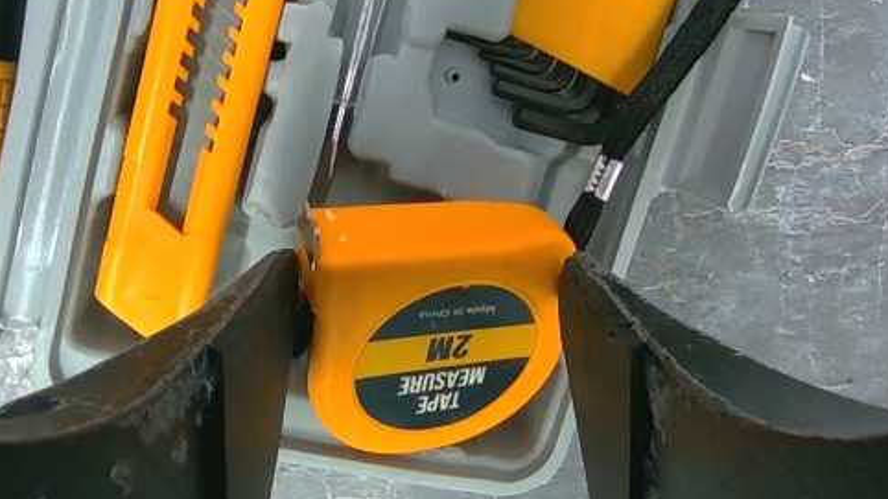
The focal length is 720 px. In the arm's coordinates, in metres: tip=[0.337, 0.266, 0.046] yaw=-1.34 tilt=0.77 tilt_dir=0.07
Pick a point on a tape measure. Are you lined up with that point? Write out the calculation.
Tape measure: pixel (433, 302)
Spot straight below the gripper: (426, 270)
Offset right in the image ≈ -0.001 m
Offset up in the image ≈ -0.004 m
Image right, in the arm's axes = (cos(yaw), sin(yaw)) = (cos(-1.34), sin(-1.34)) = (0.229, -0.973)
Image up, in the arm's axes = (-sin(yaw), cos(yaw)) = (0.973, 0.229)
Move = offset right · image right + offset up · image up = -0.001 · (0.229, -0.973) + (-0.004) · (0.973, 0.229) = (-0.004, 0.000) m
New position = tip + move = (0.337, 0.266) + (-0.004, 0.000) = (0.333, 0.266) m
Length of the move = √((-0.004)² + 0.000²) = 0.004 m
Lined up (within 0.02 m)? 0.004 < 0.02, so yes
